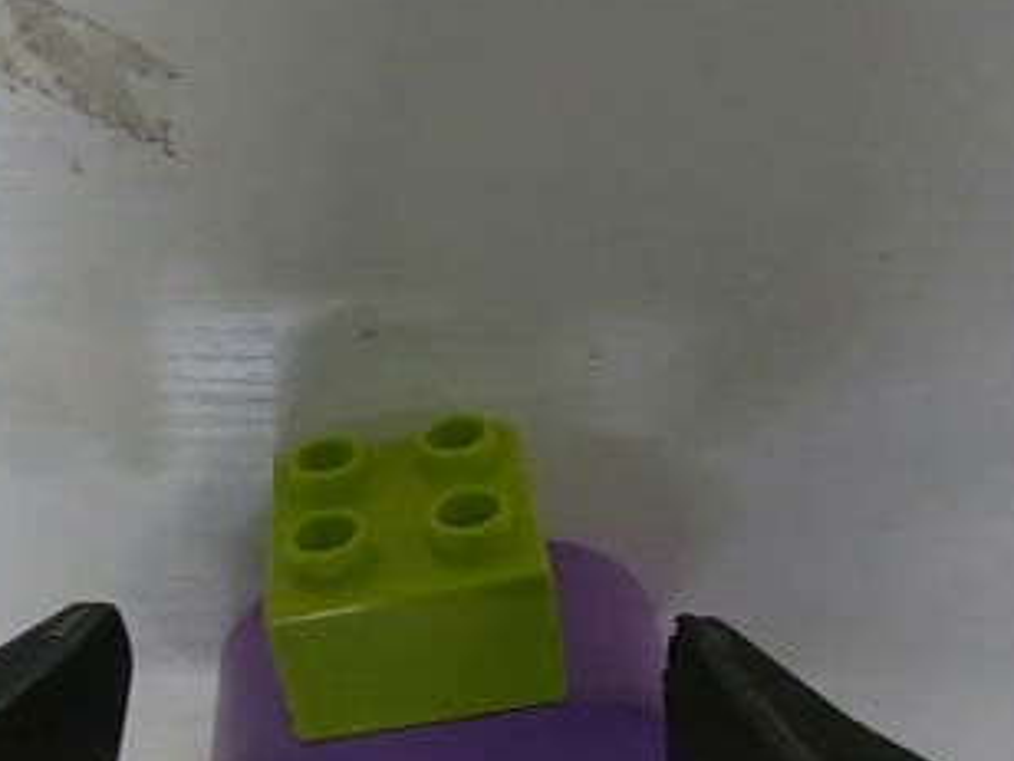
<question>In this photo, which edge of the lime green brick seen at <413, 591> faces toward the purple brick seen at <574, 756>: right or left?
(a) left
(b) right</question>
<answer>(b)</answer>
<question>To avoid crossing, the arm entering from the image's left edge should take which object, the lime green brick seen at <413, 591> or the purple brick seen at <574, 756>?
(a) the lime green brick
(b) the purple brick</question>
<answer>(a)</answer>
